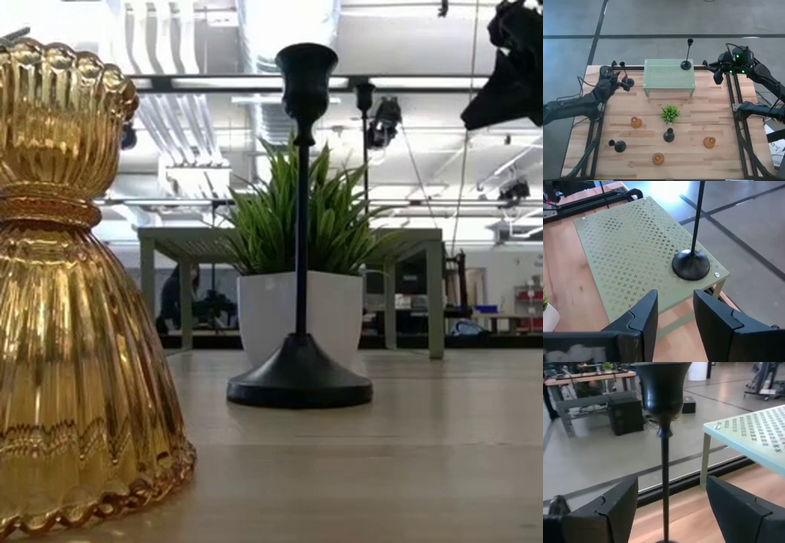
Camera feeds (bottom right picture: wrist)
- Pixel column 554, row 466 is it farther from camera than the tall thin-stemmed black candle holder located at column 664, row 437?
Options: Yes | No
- Yes
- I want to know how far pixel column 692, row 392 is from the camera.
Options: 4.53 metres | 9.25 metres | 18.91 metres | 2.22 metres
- 4.53 metres
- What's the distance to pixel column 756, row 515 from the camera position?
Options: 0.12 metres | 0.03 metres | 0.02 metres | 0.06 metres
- 0.06 metres
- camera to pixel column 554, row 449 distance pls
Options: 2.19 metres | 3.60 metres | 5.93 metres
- 2.19 metres
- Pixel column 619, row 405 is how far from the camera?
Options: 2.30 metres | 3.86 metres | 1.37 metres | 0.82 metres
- 2.30 metres
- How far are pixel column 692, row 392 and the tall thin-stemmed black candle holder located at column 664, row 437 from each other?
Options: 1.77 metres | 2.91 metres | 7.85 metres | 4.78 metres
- 4.78 metres
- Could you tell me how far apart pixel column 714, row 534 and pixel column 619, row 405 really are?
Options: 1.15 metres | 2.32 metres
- 2.32 metres
